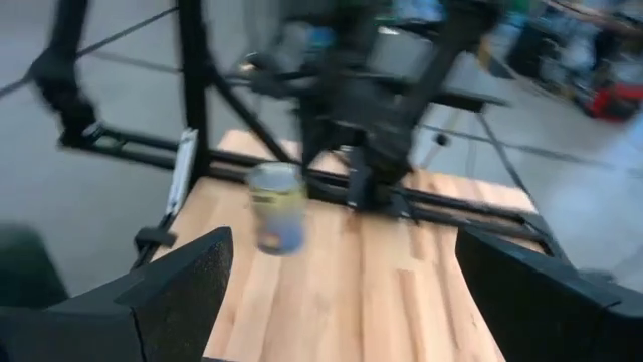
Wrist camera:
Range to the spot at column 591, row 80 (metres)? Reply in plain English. The distance from the camera to the spot at column 591, row 80 is 4.11 m.
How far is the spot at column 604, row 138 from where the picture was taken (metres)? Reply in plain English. The distance from the camera to the spot at column 604, row 138 is 3.44 m.
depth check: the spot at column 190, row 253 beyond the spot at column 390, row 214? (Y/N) N.
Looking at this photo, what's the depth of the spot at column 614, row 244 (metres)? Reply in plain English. Relative to the camera, the spot at column 614, row 244 sits at a depth of 2.15 m.
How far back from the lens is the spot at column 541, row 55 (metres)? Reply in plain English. The spot at column 541, row 55 is at a depth of 4.45 m.
